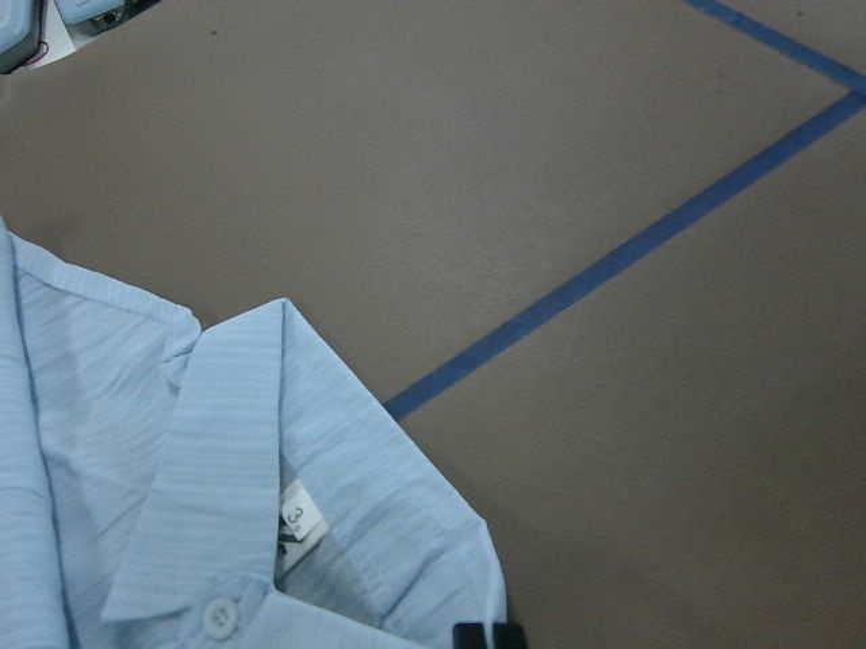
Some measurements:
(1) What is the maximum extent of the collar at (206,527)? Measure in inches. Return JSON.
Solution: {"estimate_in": 4.6}
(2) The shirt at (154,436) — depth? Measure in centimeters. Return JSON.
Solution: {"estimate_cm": 25.8}
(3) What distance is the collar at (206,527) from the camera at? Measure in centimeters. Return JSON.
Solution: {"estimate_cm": 21.2}
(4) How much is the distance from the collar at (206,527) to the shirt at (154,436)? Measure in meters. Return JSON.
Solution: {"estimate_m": 0.064}
